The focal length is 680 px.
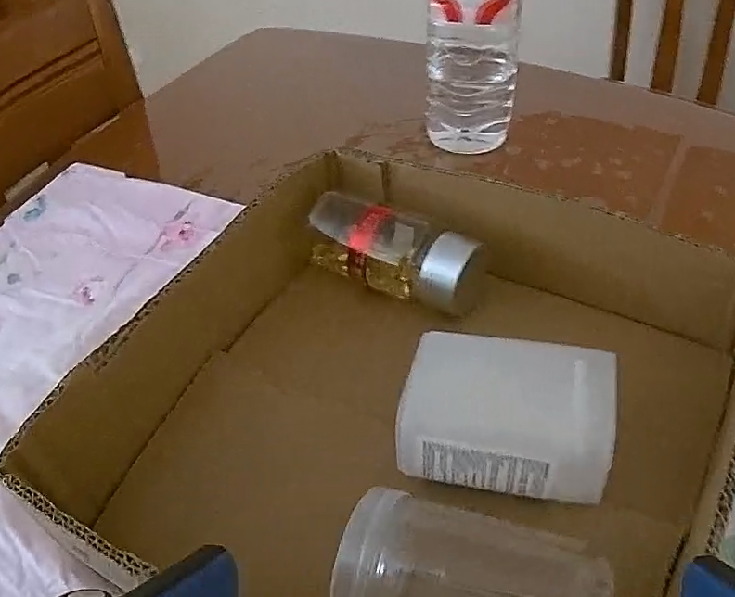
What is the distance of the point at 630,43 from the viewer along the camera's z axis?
109.6cm

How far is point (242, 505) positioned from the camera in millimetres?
292

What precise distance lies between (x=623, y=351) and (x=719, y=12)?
3.044 feet

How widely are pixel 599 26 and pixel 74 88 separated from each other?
93.9 cm

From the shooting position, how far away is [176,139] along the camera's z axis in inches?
22.54

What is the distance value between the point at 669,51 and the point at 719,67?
90mm

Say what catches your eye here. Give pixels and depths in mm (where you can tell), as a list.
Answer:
- water bottle (470, 10)
- white container (509, 415): 259 mm
- silver cap (452, 274): 334 mm

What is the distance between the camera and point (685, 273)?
0.315 m

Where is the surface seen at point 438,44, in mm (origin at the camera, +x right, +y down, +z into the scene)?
(44, -176, 453)

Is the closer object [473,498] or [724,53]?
[473,498]

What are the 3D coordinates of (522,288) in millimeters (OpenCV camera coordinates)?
(85, -6, 375)

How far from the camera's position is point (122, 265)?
0.447 meters

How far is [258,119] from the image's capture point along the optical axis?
1.896ft

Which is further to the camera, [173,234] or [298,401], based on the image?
[173,234]

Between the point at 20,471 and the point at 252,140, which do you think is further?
the point at 252,140

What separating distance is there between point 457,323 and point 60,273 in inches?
11.05

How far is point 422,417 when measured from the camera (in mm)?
264

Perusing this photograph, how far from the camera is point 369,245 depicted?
1.149 ft
